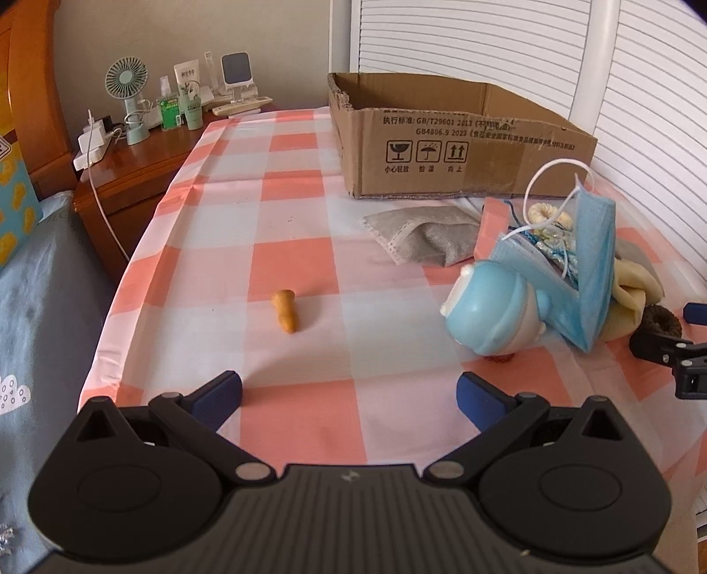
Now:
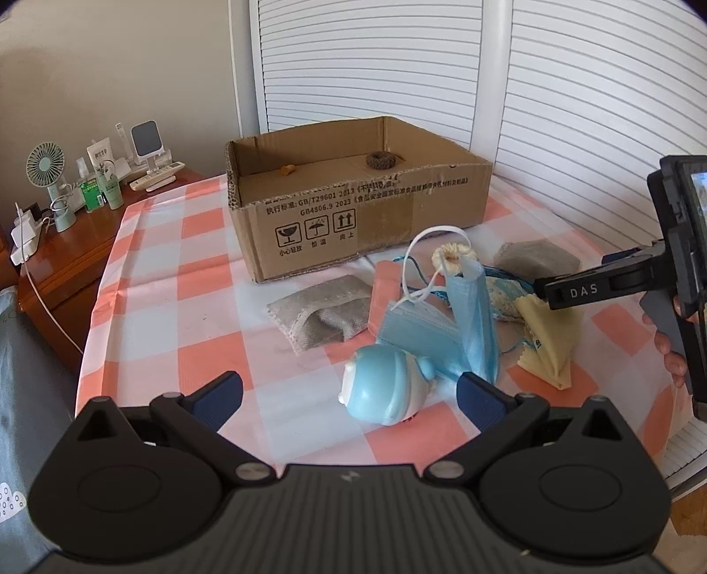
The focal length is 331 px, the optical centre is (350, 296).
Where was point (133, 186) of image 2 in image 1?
[215, 111]
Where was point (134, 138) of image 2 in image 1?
[224, 66]
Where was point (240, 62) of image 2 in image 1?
[338, 16]
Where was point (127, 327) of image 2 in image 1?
[198, 218]
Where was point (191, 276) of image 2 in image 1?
[279, 181]
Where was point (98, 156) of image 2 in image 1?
[185, 75]
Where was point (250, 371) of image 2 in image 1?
[337, 276]
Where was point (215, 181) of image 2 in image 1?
[309, 112]
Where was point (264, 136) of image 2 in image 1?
[367, 75]
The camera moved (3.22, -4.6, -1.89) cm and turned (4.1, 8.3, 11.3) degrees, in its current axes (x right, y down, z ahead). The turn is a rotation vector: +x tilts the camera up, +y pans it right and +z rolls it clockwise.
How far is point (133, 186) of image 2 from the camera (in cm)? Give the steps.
Match in image 1: (215, 111)
Lens distortion: too large to triangulate
Estimated depth ≈ 57.9 cm
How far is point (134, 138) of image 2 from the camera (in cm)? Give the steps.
Match in image 1: (224, 66)
Lens distortion: too large to triangulate
Estimated depth ≈ 55.8 cm
